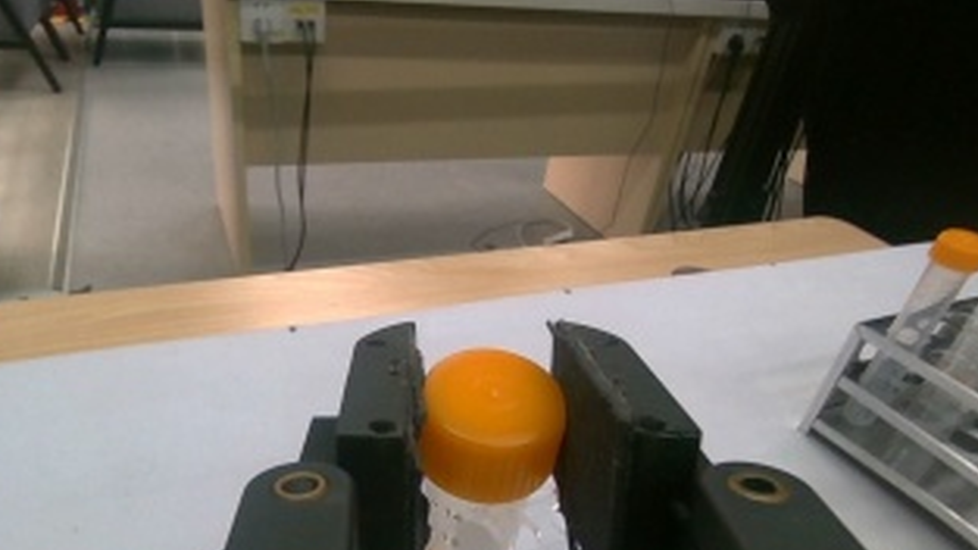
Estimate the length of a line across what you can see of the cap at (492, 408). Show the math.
Real size ≈ 2.3 cm
Edge pixels: (492, 351), (492, 501)
Size in pixels = 501 - 351 = 150 px
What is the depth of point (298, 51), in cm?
141.1
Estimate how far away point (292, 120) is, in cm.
149.0
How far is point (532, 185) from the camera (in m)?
2.474
